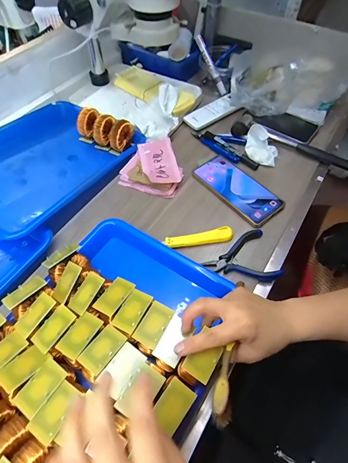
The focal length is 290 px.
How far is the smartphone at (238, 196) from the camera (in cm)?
51.7
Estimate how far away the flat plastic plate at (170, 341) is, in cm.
32.3
